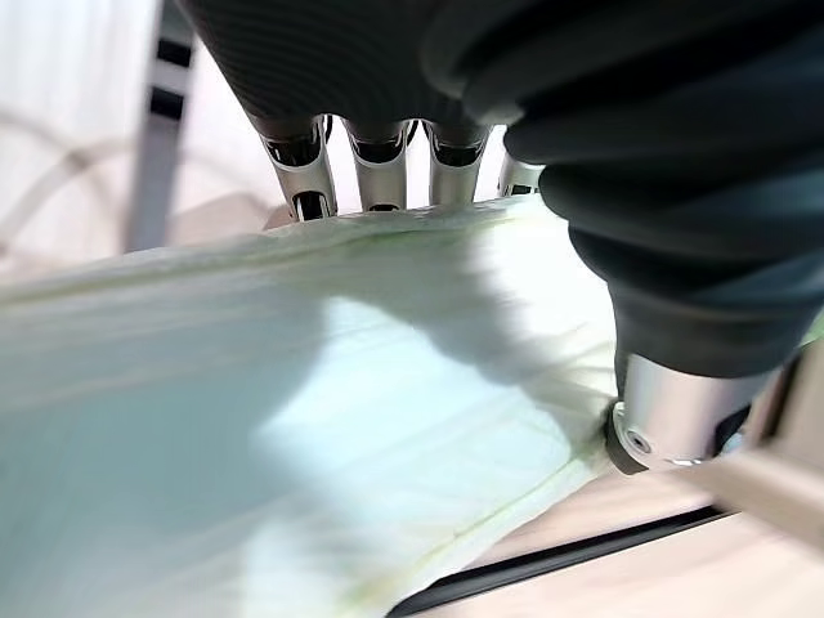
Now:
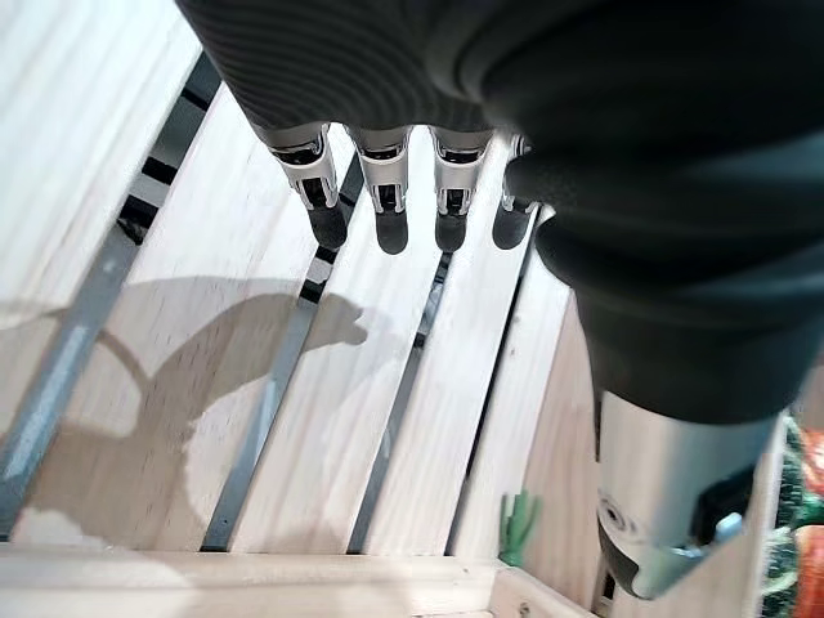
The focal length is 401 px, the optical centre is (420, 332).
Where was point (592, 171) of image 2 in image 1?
on the gripper
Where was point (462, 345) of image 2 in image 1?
hidden
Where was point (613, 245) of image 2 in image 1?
on the gripper
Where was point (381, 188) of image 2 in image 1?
moved
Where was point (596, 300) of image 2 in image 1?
on the gripper
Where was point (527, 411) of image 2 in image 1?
hidden
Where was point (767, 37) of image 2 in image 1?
on the gripper
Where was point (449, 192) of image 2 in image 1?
moved
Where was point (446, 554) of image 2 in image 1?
hidden
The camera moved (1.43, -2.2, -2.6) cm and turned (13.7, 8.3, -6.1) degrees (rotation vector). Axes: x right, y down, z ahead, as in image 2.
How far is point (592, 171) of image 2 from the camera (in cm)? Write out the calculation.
In image 1: it moves with the camera, so can't triangulate
Depth ≈ 4.9 cm
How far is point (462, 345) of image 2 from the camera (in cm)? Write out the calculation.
In image 1: hidden, so can't triangulate
Depth ≈ 24.9 cm
